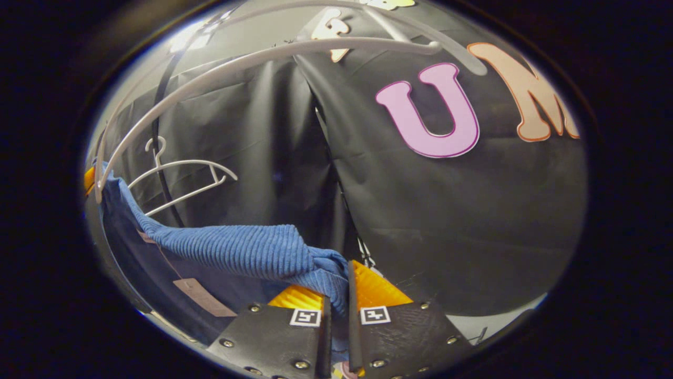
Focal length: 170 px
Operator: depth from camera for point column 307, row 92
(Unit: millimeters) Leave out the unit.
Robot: 651
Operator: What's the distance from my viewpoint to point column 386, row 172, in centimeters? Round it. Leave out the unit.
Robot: 53
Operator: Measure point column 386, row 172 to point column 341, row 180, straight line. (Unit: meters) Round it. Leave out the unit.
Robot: 0.20
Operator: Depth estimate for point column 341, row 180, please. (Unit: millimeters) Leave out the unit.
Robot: 675
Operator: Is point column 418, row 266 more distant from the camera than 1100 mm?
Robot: nope
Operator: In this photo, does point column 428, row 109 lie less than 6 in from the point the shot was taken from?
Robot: nope
